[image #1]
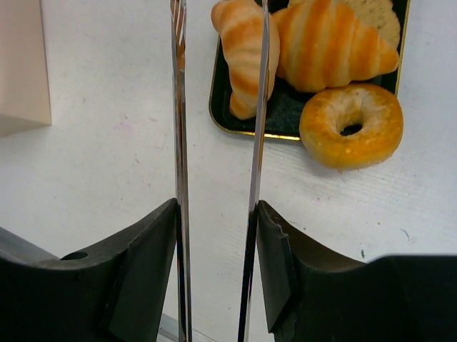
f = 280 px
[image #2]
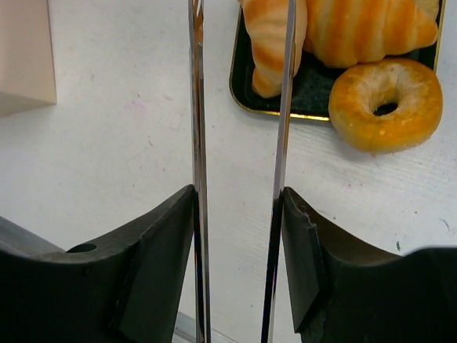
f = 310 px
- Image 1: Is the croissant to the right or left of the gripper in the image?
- right
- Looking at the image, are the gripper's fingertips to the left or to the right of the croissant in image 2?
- left
